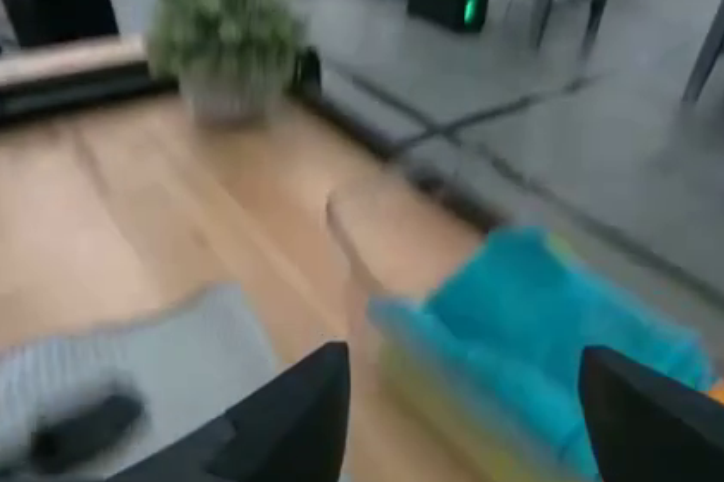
L/R offset from the jaws to the turquoise towel @ (561, 348):
Right by 7.4 cm.
the turquoise towel @ (561, 348) depth along approach from fingertips:
18.0 cm.
